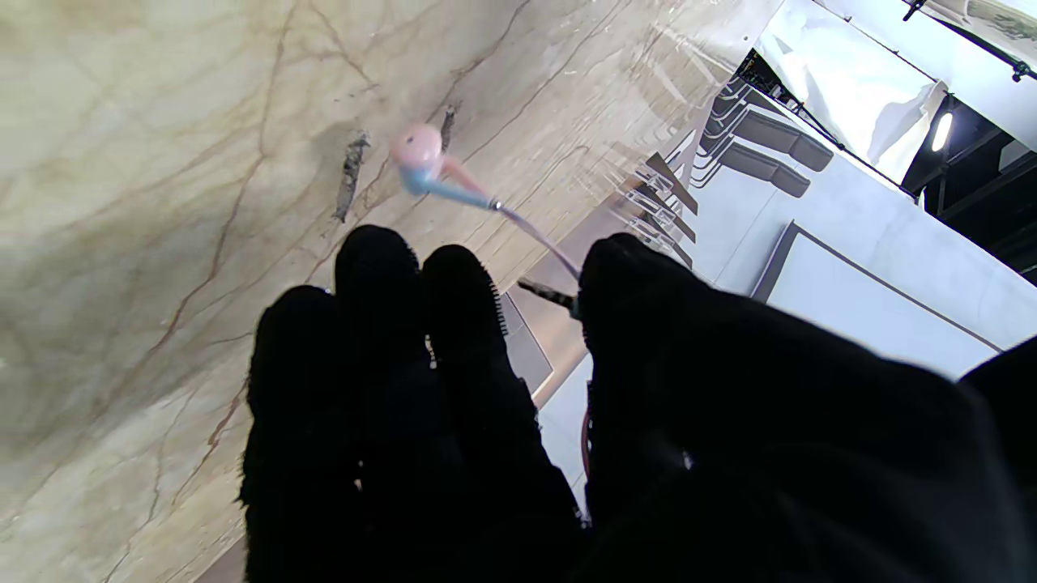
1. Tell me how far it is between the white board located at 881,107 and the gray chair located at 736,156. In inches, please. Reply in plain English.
Between the white board located at 881,107 and the gray chair located at 736,156, the distance is 137.4 inches.
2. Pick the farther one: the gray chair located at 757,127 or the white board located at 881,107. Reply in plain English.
Of the two, the gray chair located at 757,127 and the white board located at 881,107, the farther is the white board.
